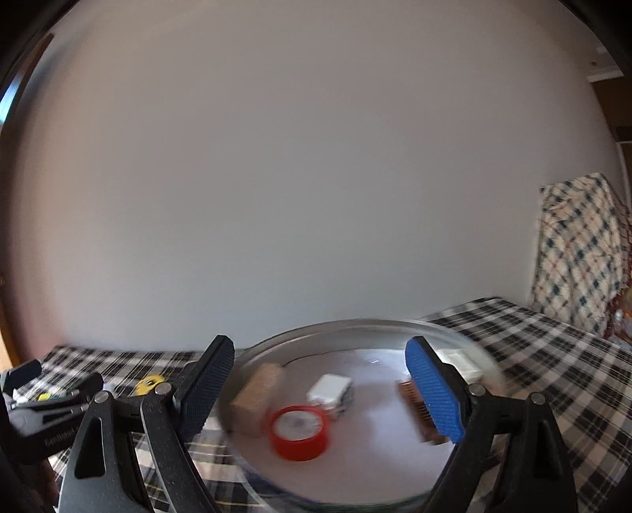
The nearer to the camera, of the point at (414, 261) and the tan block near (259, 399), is the tan block near (259, 399).
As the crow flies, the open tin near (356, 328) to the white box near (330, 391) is 5 inches.
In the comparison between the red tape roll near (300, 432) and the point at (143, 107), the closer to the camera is the red tape roll near (300, 432).
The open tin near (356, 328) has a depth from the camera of 13 inches.
